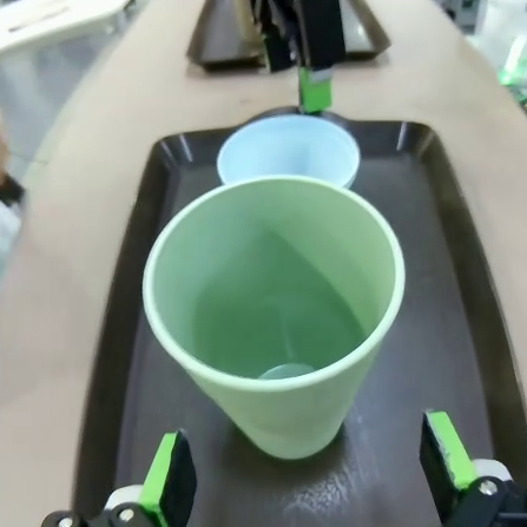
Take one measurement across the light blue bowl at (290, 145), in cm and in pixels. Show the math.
Real span ≈ 11.3 cm
Edge pixels: (222, 148), (359, 152)
Apparent span = √((359 − 222)² + (152 − 148)²) = 137 px
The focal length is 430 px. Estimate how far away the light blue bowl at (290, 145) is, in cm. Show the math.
Distance from the camera = focal length × real span ÷ apparent span = 430 × 11.3 ÷ 137 = 35.5 cm
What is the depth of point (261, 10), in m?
0.31
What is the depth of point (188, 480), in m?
0.12
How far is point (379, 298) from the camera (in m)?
0.16
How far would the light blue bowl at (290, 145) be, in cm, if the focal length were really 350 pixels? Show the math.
Distance from the camera = focal length × real span ÷ apparent span = 350 × 11.3 ÷ 137 = 28.9 cm
